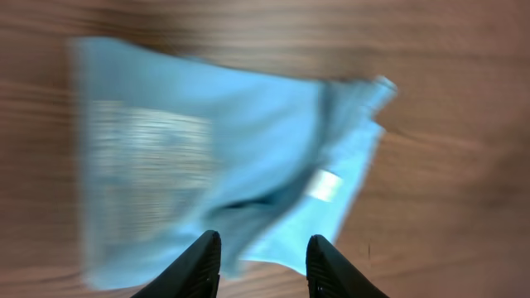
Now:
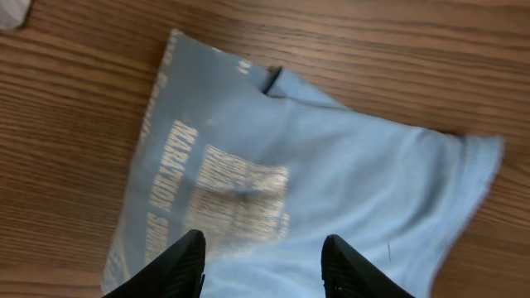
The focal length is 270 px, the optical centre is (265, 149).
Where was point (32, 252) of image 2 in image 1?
out of view
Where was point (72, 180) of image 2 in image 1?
[17, 193]
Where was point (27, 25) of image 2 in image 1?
out of view
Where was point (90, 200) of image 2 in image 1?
[38, 208]
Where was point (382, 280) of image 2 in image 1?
on the gripper
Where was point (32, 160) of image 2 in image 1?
out of view
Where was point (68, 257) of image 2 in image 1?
[27, 258]
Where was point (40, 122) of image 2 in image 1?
out of view
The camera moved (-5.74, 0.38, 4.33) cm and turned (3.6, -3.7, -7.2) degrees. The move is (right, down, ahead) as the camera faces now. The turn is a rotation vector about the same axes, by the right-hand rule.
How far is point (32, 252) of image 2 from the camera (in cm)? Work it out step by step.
Same point in image 1: out of view, so can't triangulate
Depth ~ 19.0 cm
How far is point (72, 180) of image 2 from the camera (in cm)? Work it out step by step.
Same point in image 1: (17, 193)
Lens distortion: small
Corrected for the turn = (17, 193) rotated by (-3.6, 3.7, 7.2) degrees = (41, 179)
Shift in x = 41 - 72 = -31 px
Pixels from centre = 41 - 265 = -224 px
Depth = (focal length * move right - pixels from centre * move ahead) / shift = (270 * (-5.74) - (-224) * 4.33) / (-31) = (-1549.8 - (-969.92)) / (-31) = -579.88 / (-31) = 18.7 cm
